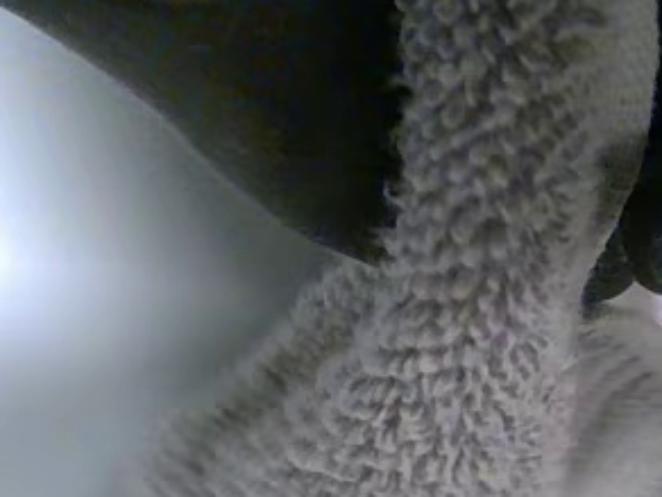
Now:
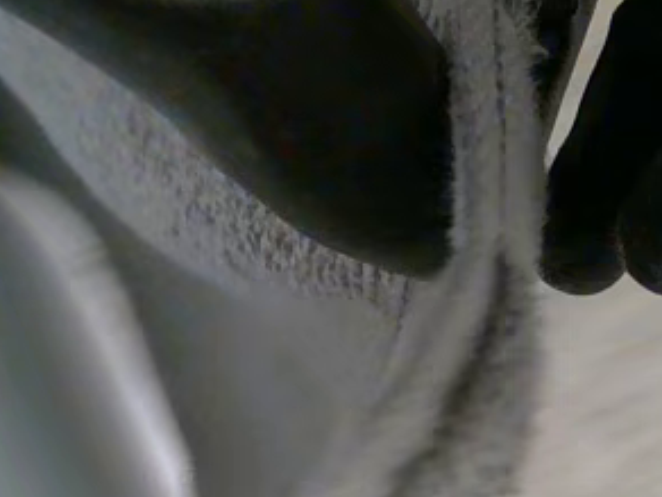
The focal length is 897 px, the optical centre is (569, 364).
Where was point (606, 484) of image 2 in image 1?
out of view
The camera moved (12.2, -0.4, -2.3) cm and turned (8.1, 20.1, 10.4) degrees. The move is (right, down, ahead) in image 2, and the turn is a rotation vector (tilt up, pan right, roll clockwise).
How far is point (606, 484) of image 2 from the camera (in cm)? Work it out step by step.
Same point in image 1: out of view, so can't triangulate
Depth ≈ 56.9 cm
